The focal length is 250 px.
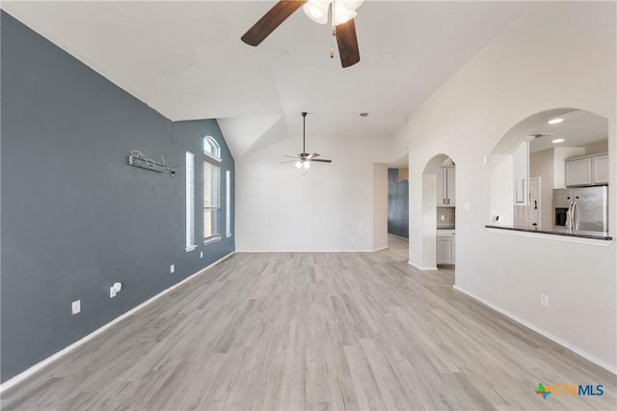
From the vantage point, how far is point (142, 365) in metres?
2.06

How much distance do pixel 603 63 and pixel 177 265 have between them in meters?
5.51

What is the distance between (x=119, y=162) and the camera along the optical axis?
289cm

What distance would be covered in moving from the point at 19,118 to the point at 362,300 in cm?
393

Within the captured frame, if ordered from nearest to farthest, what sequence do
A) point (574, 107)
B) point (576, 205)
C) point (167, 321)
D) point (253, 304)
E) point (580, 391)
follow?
point (580, 391)
point (574, 107)
point (167, 321)
point (253, 304)
point (576, 205)

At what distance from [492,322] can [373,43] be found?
3484 millimetres

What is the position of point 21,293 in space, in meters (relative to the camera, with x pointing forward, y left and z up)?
(1.89, 2.20, -0.68)

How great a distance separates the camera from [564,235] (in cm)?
234

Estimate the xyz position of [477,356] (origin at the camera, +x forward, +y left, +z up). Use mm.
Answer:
(2145, -1473, -1314)

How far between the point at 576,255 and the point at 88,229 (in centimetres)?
467

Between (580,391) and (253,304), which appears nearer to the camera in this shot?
(580,391)

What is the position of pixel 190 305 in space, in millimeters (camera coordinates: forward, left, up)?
(3340, 1602, -1353)

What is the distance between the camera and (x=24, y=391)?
1.76m

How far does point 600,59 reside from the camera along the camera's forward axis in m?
2.02

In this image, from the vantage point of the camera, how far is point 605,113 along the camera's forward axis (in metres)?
1.98

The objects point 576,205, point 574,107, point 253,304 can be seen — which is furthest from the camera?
point 576,205

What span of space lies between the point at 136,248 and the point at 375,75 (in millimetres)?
4099

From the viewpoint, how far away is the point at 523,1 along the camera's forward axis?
2439 mm

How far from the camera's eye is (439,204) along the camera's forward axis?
5.59 meters

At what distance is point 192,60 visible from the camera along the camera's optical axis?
284cm

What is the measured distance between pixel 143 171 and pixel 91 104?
0.98m

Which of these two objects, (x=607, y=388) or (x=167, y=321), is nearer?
(x=607, y=388)

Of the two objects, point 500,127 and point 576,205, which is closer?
point 500,127
